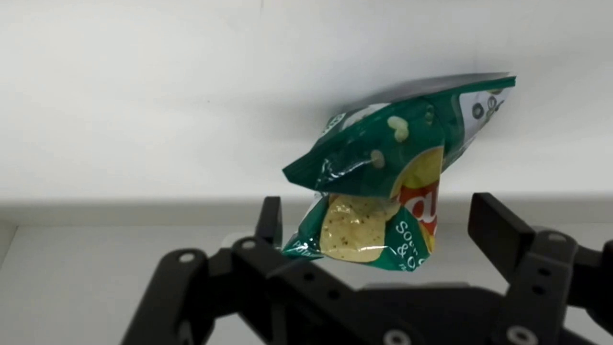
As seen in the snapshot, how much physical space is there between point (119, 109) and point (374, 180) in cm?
16.9

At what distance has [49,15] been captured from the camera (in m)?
0.160

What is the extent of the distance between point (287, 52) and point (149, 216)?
0.975ft

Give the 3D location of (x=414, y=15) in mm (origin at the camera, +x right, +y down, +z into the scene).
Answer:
(48, -70, 160)

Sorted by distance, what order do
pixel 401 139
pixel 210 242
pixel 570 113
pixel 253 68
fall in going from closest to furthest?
1. pixel 401 139
2. pixel 253 68
3. pixel 570 113
4. pixel 210 242

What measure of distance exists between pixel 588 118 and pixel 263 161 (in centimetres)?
22.1

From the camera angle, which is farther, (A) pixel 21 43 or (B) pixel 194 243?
(B) pixel 194 243

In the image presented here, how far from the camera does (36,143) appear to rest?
262 mm

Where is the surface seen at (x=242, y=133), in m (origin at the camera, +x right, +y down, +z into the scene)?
(-0.047, -0.024, 0.245)

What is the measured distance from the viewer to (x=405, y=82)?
0.196 metres

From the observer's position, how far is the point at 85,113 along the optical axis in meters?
0.229

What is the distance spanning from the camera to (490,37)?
169 mm

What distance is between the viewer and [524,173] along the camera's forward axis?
11.03 inches

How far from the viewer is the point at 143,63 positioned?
18.8 centimetres

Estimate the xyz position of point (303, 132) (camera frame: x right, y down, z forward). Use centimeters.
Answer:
(-0.4, -2.5, 23.9)

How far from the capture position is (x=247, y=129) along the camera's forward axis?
24.0 cm

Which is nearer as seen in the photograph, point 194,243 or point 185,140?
point 185,140

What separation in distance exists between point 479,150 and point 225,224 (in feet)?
0.927

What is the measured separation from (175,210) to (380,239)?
271 mm

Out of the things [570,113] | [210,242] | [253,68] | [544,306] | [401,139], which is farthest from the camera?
[210,242]

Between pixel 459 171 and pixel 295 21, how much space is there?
0.188 meters

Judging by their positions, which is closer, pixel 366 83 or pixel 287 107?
pixel 366 83

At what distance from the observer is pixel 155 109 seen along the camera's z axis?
22.3cm
